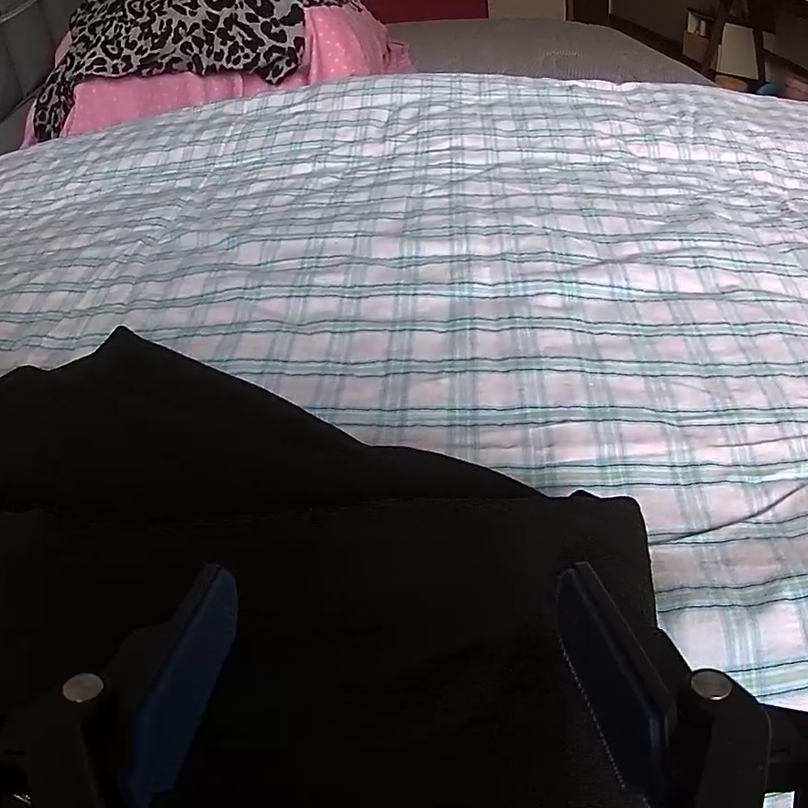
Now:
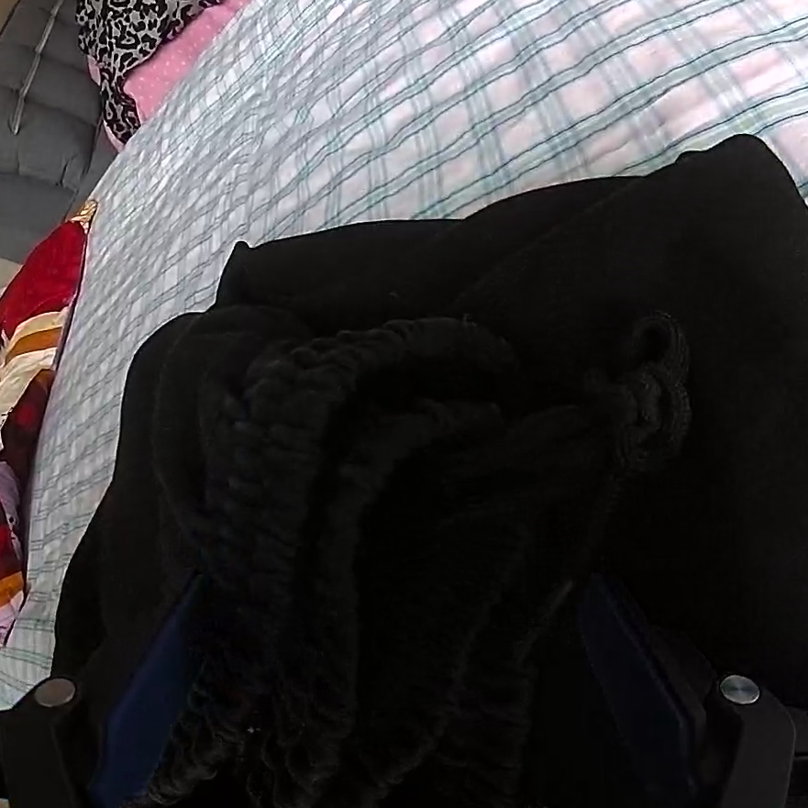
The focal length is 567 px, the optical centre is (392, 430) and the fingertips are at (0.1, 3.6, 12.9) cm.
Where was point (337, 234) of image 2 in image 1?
[218, 377]
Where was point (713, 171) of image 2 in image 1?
[598, 514]
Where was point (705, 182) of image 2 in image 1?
[590, 519]
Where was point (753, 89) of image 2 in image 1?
[630, 451]
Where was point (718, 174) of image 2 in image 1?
[601, 517]
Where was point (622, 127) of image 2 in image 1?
[516, 431]
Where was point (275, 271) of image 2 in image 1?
[135, 369]
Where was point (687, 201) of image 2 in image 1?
[576, 528]
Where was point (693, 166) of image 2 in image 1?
[585, 505]
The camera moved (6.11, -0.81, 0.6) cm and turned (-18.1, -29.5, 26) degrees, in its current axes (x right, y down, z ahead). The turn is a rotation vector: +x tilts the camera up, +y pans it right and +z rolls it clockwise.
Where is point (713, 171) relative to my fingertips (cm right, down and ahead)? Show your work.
Same point in image 1: (598, 514)
Lens distortion: too large to triangulate
Depth ≈ 11.1 cm
Right of the camera ≈ 7.8 cm
Down from the camera ≈ -6.3 cm
From the fingertips = (right, down, depth) - fingertips = (7.8, -6.3, 11.1) - (0.1, 3.6, 12.9) = (7.7, -9.9, -1.8) cm
Between the fingers? no
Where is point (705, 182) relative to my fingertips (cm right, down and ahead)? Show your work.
Same point in image 1: (590, 519)
Lens distortion: too large to triangulate
Depth ≈ 11.2 cm
Right of the camera ≈ 7.6 cm
Down from the camera ≈ -6.0 cm
From the fingertips = (right, down, depth) - fingertips = (7.6, -6.0, 11.2) - (0.1, 3.6, 12.9) = (7.5, -9.6, -1.7) cm
Between the fingers? no
